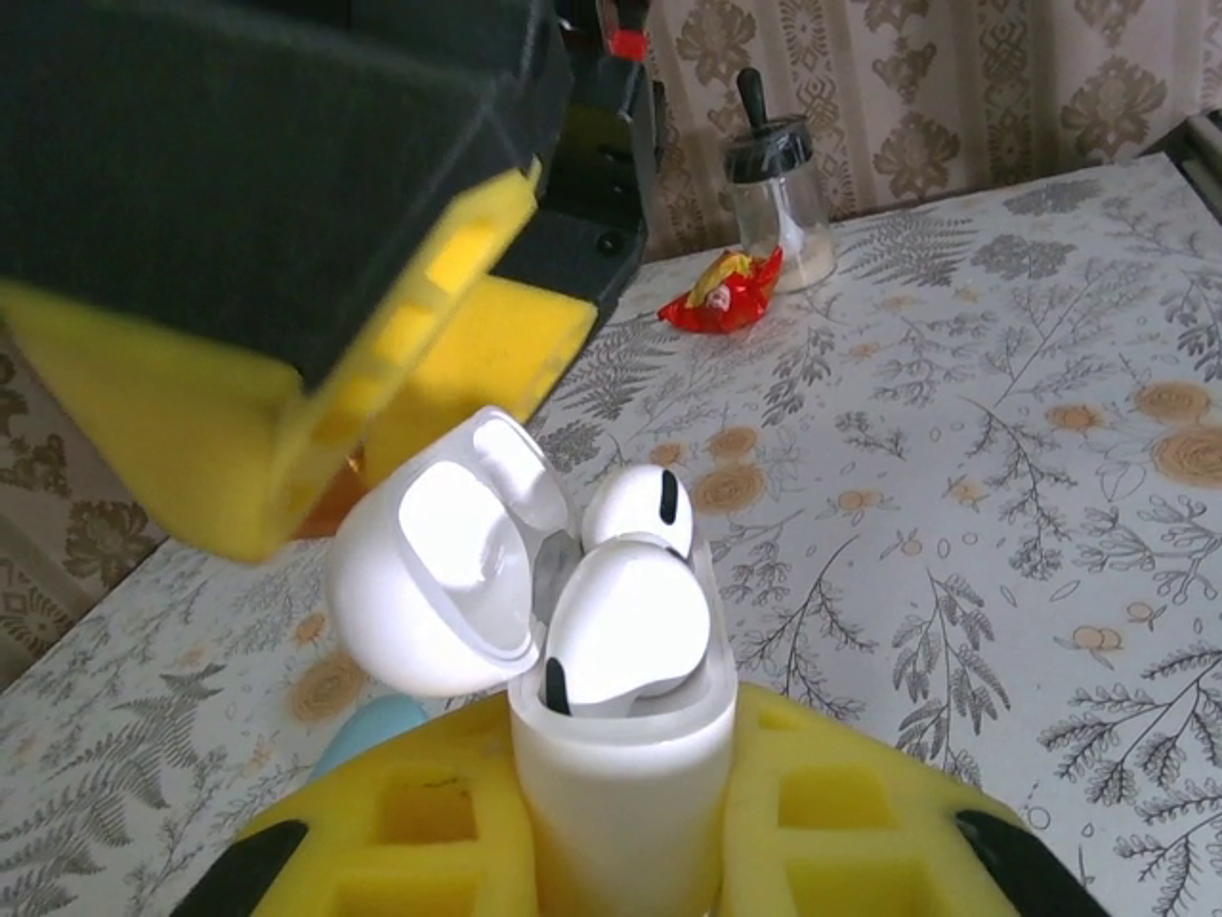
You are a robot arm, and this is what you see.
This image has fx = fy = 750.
Can you estimate how wide the small jar actually is? (Unit: cm) 6.0 cm
What depth would a depth sensor at the camera report for the small jar? (Unit: cm) 49.4 cm
What's the distance to the earbud near 631,629 from the camera position? (Unit: cm) 6.6 cm
How long would the small jar be if I held it up to a ruler? (Unit: cm) 11.6 cm
